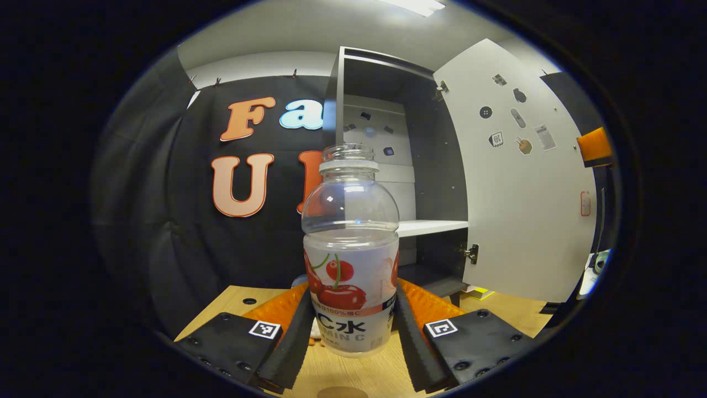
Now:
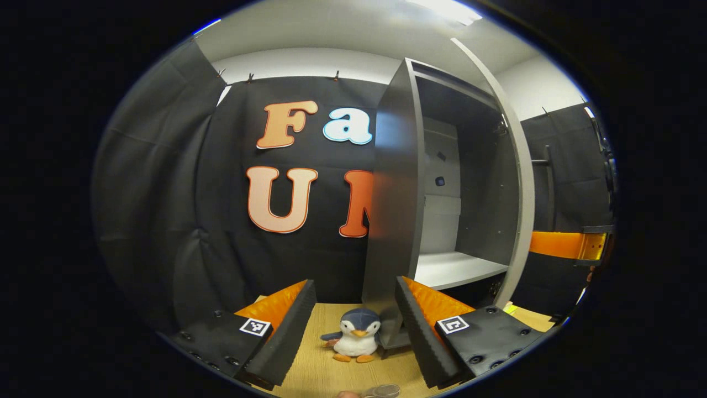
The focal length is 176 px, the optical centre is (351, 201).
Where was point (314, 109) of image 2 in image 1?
[272, 104]
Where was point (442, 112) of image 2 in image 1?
[387, 92]
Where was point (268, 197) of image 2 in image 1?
[230, 184]
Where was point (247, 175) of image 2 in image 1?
[211, 166]
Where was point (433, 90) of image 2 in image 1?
[368, 69]
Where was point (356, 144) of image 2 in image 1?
[310, 129]
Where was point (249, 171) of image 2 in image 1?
[214, 162]
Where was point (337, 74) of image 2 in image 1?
[294, 72]
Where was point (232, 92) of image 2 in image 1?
[201, 96]
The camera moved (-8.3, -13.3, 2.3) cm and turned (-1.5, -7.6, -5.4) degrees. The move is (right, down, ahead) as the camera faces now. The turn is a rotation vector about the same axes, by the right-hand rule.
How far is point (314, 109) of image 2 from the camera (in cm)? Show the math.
In image 1: (272, 104)
Lens distortion: too large to triangulate
Depth: about 73.2 cm
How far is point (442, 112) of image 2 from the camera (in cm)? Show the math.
In image 1: (387, 92)
Lens distortion: too large to triangulate
Depth: about 53.6 cm
